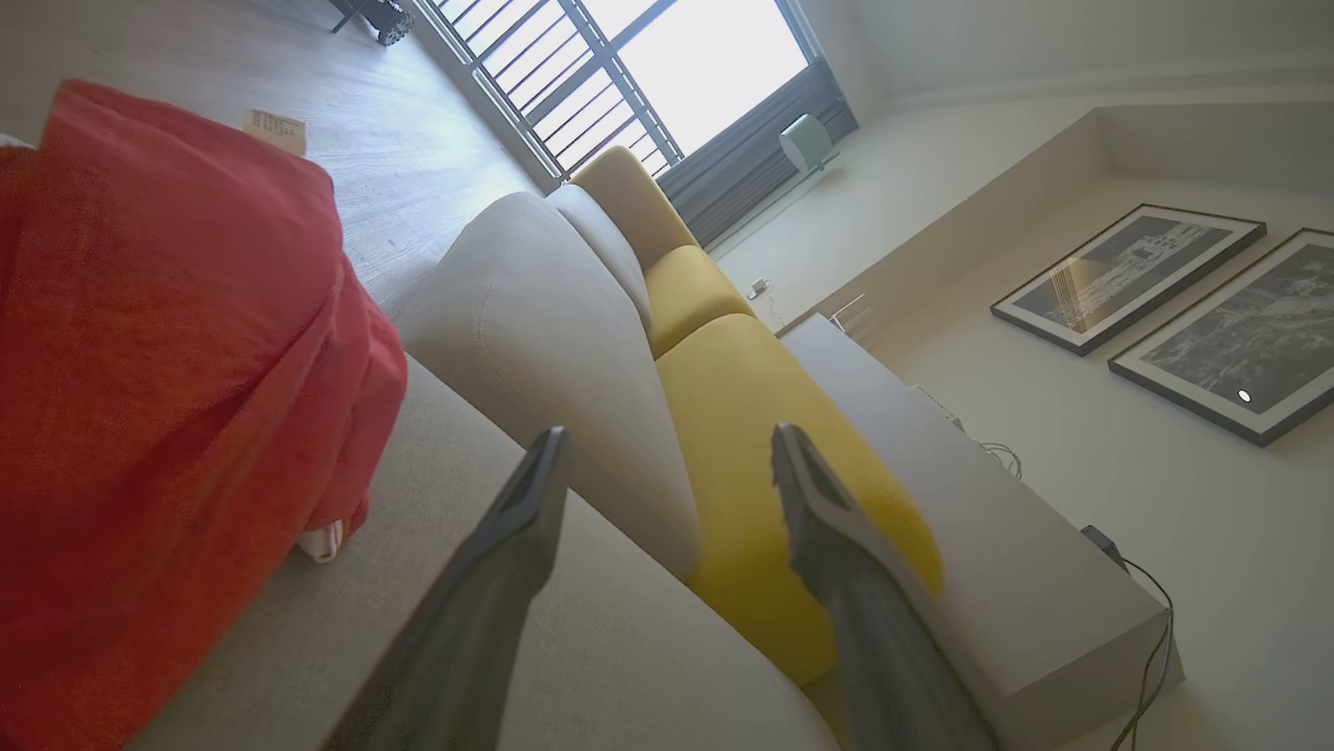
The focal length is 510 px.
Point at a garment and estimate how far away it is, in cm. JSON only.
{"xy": [157, 366], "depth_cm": 16.4}
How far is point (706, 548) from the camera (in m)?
0.893
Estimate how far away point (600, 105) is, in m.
2.950
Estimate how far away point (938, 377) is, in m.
1.588
